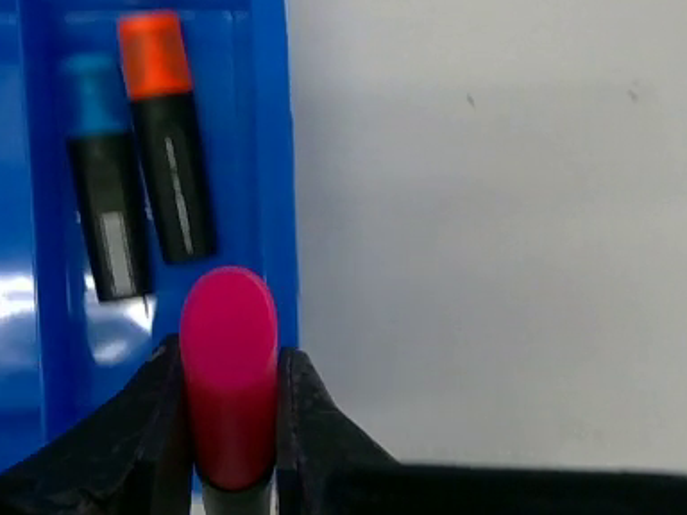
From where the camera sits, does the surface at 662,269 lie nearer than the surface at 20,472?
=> no
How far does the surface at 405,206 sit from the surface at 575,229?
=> roughly 8.5 centimetres
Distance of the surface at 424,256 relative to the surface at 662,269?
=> roughly 12.1 centimetres
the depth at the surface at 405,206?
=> roughly 33.4 centimetres
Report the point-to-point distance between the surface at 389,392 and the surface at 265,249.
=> roughly 12.6 centimetres
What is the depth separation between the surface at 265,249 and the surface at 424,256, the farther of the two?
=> roughly 9.7 centimetres
